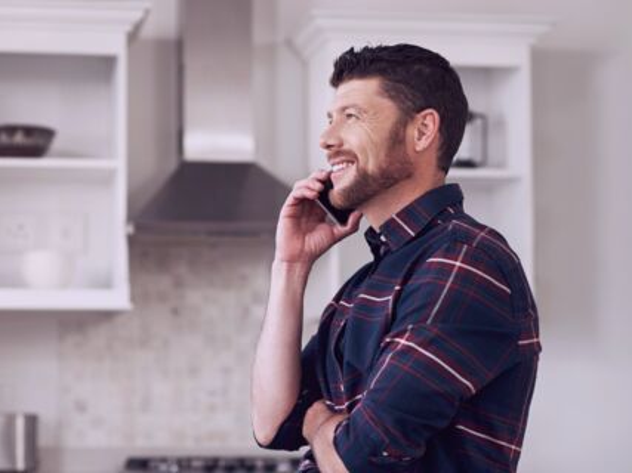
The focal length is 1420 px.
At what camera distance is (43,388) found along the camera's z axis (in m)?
4.24

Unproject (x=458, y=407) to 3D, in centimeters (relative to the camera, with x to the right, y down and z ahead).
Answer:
(16, 19, 159)

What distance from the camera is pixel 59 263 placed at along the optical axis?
4.00 m

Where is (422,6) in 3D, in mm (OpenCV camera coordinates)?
(336, -728, 4535)

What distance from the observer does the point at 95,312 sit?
4259 mm

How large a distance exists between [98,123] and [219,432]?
1.01 m

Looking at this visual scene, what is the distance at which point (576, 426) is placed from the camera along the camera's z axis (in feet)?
14.8

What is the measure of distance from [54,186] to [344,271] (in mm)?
904

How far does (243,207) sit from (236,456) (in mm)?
805

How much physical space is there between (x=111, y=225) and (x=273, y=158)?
1.78ft

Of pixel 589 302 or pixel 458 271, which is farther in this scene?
pixel 589 302

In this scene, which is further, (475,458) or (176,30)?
(176,30)

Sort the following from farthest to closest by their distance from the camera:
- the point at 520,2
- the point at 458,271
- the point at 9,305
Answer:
the point at 520,2 → the point at 9,305 → the point at 458,271

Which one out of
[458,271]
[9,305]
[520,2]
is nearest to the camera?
[458,271]

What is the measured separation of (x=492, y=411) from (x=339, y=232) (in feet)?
1.32

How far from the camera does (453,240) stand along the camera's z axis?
5.38ft

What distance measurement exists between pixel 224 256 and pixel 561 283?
42.5 inches

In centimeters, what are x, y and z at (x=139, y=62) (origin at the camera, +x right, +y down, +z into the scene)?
(-54, -53, 434)

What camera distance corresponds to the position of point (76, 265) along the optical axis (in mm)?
4248

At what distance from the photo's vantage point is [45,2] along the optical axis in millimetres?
3886

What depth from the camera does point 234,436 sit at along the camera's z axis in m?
4.33

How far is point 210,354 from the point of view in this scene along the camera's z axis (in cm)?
434
